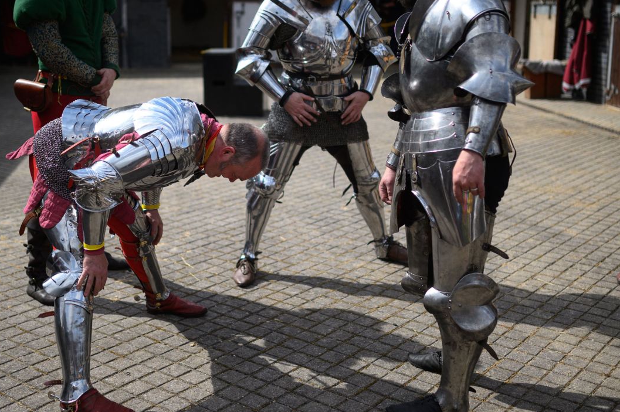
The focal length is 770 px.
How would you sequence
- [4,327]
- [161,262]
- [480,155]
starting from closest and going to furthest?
[480,155] < [4,327] < [161,262]

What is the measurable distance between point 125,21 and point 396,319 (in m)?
15.7

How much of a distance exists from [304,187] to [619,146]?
4.03 metres

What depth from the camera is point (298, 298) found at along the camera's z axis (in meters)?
4.38

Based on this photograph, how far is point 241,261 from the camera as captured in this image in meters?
4.66

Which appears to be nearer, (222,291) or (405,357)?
(405,357)

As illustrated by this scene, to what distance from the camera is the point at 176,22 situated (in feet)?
77.7

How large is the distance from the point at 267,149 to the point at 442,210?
2.41 ft

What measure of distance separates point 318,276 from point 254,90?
6229 millimetres

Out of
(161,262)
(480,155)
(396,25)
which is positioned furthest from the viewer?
(161,262)

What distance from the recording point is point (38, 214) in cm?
385

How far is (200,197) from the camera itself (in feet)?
22.1

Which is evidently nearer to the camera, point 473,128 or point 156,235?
point 473,128

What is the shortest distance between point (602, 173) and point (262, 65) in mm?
4306

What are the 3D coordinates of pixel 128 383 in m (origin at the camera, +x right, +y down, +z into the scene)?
(-0.79, 0.78, 3.38)

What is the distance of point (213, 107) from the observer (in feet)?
35.4

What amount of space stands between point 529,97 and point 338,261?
8989 mm

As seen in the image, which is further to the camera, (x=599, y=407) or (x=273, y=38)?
(x=273, y=38)

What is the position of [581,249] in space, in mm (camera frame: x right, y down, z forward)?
(1808, 291, 5183)

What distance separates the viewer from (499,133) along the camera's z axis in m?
3.09

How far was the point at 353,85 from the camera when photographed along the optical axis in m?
4.69

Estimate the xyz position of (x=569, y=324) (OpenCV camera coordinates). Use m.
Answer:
(1.34, 0.61, 4.03)

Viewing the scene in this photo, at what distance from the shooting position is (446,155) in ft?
9.62
